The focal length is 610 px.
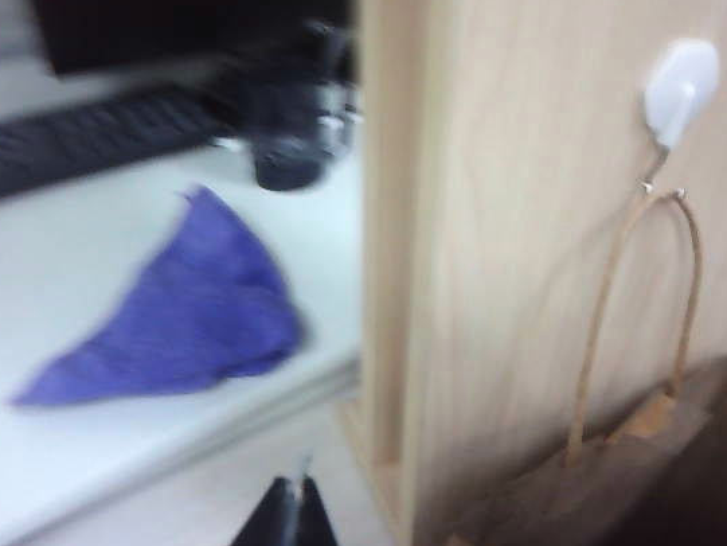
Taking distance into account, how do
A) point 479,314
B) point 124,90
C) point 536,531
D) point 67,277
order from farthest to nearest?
point 124,90
point 67,277
point 536,531
point 479,314

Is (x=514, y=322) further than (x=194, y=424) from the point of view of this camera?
No

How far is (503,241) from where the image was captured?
0.711 ft

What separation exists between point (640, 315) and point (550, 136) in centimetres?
12.1

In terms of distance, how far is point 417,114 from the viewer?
20.8cm

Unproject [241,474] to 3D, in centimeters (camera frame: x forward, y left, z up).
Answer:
(39.5, 7.8, -12.9)

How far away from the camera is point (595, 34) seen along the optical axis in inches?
7.18

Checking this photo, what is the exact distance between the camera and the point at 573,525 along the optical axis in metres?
0.29

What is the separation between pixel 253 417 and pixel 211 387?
3.9 cm

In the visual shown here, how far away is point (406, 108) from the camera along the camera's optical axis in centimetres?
20.8

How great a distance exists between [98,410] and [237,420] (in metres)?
0.08

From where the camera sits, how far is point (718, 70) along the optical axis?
21.1cm

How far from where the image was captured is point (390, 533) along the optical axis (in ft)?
1.21

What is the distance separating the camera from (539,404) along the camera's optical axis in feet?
0.94

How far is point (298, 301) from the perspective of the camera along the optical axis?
1.456 ft

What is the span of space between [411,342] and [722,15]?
0.507 feet

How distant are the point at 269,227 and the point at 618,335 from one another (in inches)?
12.25

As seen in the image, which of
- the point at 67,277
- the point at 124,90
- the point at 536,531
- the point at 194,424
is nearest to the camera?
the point at 536,531

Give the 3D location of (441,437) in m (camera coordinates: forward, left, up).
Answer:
(0.271, -0.034, -0.072)

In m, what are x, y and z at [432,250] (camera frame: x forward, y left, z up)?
(0.210, -0.024, 0.008)

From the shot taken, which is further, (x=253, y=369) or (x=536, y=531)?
(x=253, y=369)

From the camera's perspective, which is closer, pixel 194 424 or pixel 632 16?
pixel 632 16

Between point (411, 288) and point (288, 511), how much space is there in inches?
5.59
